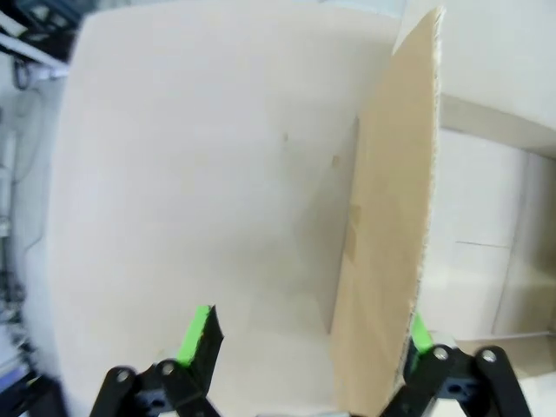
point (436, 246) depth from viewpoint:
32.6 cm
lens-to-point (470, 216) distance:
32.1 cm
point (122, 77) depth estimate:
33.8 cm
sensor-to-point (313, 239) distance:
33.6 cm
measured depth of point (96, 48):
33.7 cm
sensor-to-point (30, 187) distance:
119.5 cm
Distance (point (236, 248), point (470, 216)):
27.2 cm
